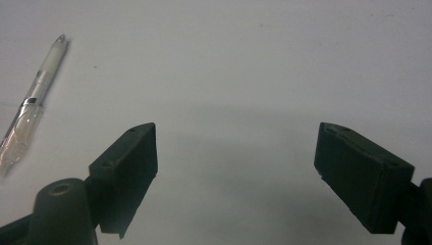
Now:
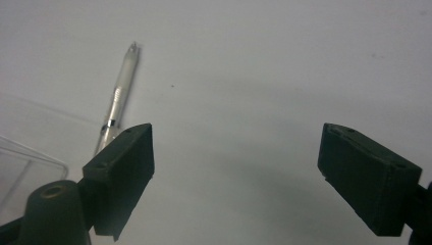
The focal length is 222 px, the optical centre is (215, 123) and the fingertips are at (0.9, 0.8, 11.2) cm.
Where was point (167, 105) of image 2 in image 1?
[89, 83]
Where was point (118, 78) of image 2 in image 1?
[42, 63]
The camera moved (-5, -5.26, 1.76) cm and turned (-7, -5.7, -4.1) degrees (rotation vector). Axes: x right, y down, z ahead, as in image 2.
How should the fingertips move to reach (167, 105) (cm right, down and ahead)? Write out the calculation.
In image 1: (89, 83)
Lens distortion: small
Corrected for the turn = (89, 83) rotated by (7, 5.7, 4.1) degrees = (117, 49)
Shift in y = 49 - 105 = -56 px
Pixels from centre = 49 - 123 = -74 px
Depth = (focal length × move down - pixels from centre × move ahead) / shift = (222 × (-5.26) - (-74) × 1.76) / (-56) = (-1167.72 - (-130.24)) / (-56) = -1037.48 / (-56) = 18.5 cm
Right of the camera = (x - centre x) × depth / focal length = (167 - 215) × 18.5 / 222 = -4.0 cm
Down from the camera = (y - centre y) × depth / focal length = (105 - 123) × 18.5 / 222 = -1.5 cm
Offset = (right, down, depth) - fingertips = (-4.0, -1.5, 18.5) - (0.9, 0.8, 11.2) = (-4.9, -2.3, 7.3) cm
Between the fingers? no
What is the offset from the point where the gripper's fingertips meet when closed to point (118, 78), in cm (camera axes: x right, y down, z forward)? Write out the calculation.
In image 1: (42, 63)
Lens distortion: small
Corrected for the turn = (42, 63) rotated by (7, 5.7, 4.1) degrees = (74, 27)
Shift in y = 27 - 78 = -51 px
Pixels from centre = 27 - 123 = -96 px
Depth = (focal length × move down - pixels from centre × move ahead) / shift = (222 × (-5.26) - (-96) × 1.76) / (-51) = (-1167.72 - (-168.96)) / (-51) = -998.76 / (-51) = 19.6 cm
Right of the camera = (x - centre x) × depth / focal length = (118 - 215) × 19.6 / 222 = -8.6 cm
Down from the camera = (y - centre y) × depth / focal length = (78 - 123) × 19.6 / 222 = -4.0 cm
Offset = (right, down, depth) - fingertips = (-8.6, -4.0, 19.6) - (0.9, 0.8, 11.2) = (-9.5, -4.8, 8.4) cm
Between the fingers? no
